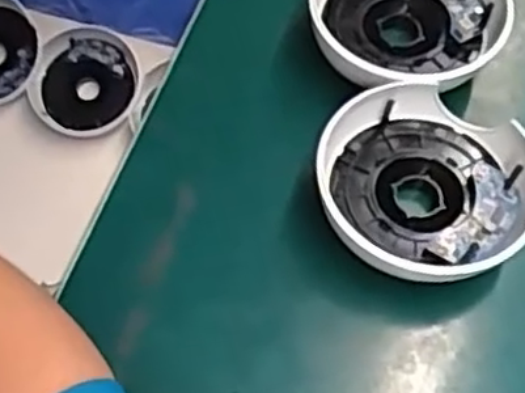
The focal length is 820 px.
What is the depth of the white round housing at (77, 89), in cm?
87.8
